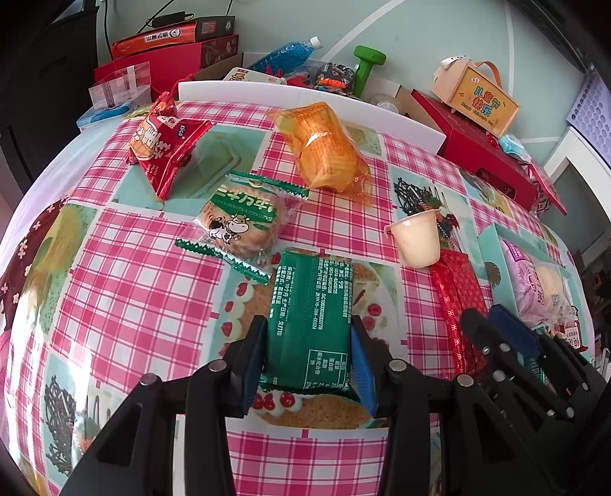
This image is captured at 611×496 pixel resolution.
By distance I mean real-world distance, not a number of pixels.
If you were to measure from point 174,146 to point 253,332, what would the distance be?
0.147m

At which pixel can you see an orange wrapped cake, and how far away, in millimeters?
[325,149], 160 millimeters

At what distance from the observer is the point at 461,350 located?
0.429ft

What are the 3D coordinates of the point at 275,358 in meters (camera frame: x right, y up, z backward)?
(-0.013, -0.043, -0.099)

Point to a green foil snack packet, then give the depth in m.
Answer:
(311, 316), 0.110 m

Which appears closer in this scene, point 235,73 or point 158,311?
point 158,311

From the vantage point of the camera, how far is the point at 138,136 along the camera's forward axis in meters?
0.122

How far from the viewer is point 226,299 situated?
0.131m

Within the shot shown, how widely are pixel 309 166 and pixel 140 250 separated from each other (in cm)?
13.9

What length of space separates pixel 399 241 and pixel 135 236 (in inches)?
7.66

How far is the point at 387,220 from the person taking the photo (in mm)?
192

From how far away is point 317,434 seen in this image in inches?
4.00

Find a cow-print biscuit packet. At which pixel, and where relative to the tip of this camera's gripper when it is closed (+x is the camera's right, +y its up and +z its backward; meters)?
(240, 225), offset (-0.039, 0.057, -0.007)

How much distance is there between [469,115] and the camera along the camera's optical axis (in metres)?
0.374

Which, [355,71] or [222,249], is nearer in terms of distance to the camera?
[222,249]

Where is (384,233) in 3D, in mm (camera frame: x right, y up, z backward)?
(65, 24, -183)

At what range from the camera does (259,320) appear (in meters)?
0.109

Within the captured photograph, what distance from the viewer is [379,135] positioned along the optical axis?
0.249m

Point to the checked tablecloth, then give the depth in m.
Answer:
(145, 289), 0.122 m

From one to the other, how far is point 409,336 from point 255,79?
1.477 ft

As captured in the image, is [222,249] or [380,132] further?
[380,132]

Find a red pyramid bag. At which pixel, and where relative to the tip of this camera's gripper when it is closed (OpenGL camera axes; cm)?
[160,145], offset (-10.5, 12.1, -0.2)
